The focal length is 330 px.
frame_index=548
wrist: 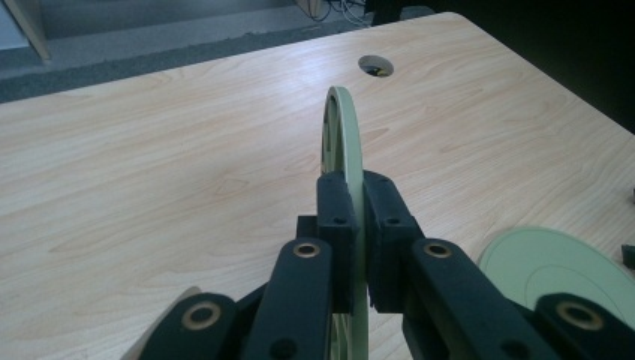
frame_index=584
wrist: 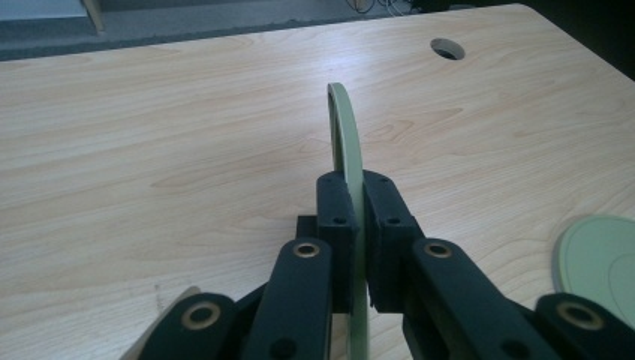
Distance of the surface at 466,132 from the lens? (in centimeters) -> 34.5 cm
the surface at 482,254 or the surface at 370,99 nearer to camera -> the surface at 482,254
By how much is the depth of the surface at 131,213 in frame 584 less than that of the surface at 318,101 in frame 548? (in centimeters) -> 14.2 cm
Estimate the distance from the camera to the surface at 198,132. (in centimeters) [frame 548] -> 32.5 cm
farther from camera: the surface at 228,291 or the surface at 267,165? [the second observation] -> the surface at 267,165
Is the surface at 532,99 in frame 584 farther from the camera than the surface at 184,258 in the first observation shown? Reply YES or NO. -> YES
